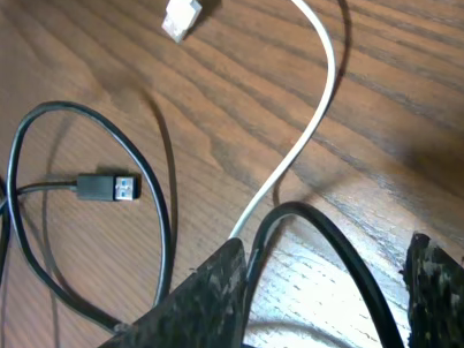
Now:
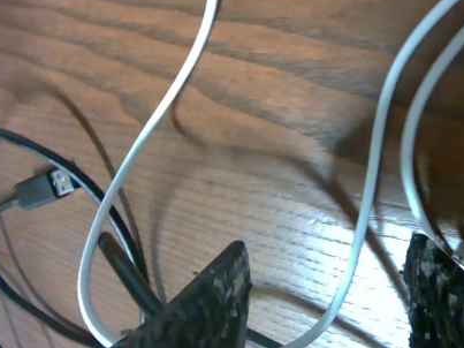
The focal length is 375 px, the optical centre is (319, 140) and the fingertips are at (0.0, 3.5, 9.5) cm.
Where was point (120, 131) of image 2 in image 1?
[199, 167]
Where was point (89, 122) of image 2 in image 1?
[172, 147]
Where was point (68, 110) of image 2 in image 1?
[158, 129]
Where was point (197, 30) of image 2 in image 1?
[309, 119]
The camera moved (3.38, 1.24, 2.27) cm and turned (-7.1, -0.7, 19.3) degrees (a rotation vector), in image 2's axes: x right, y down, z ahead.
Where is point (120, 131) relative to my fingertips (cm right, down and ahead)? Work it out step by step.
In image 1: (199, 167)
Lens distortion: small
With the camera's turn undone = (199, 167) rotated by (7.1, 0.7, -19.3) degrees = (213, 158)
Parallax in x = 213 − 120 = 93 px
Pixels from centre = 213 − 319 = -106 px
Depth = (focal length × move right − pixels from centre × move ahead) ÷ parallax = (375 × 3.38 − (-106) × 2.27) ÷ 93 = (1267.5 − (-240.62)) ÷ 93 = 1508.12 ÷ 93 = 16.2 cm
Right of the camera = (x − centre x) × depth ÷ focal length = (120 − 319) × 16.2 ÷ 375 = -8.6 cm
Down from the camera = (y − centre y) × depth ÷ focal length = (131 − 140) × 16.2 ÷ 375 = -0.4 cm
From the fingertips = (right, down, depth) − fingertips = (-8.6, -0.4, 16.2) − (0.0, 3.5, 9.5) = (-8.6, -3.9, 6.7) cm
Between the fingers? no
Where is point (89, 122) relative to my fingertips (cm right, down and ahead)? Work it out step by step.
In image 1: (172, 147)
Lens distortion: small
With the camera's turn undone = (172, 147) rotated by (7.1, 0.7, -19.3) degrees = (180, 149)
Parallax in x = 180 − 89 = 91 px
Pixels from centre = 180 − 319 = -139 px
Depth = (focal length × move right − pixels from centre × move ahead) ÷ parallax = (375 × 3.38 − (-139) × 2.27) ÷ 91 = (1267.5 − (-315.53)) ÷ 91 = 1583.03 ÷ 91 = 17.4 cm
Right of the camera = (x − centre x) × depth ÷ focal length = (89 − 319) × 17.4 ÷ 375 = -10.7 cm
Down from the camera = (y − centre y) × depth ÷ focal length = (122 − 140) × 17.4 ÷ 375 = -0.8 cm
From the fingertips = (right, down, depth) − fingertips = (-10.7, -0.8, 17.4) − (0.0, 3.5, 9.5) = (-10.7, -4.3, 7.9) cm
Between the fingers? no
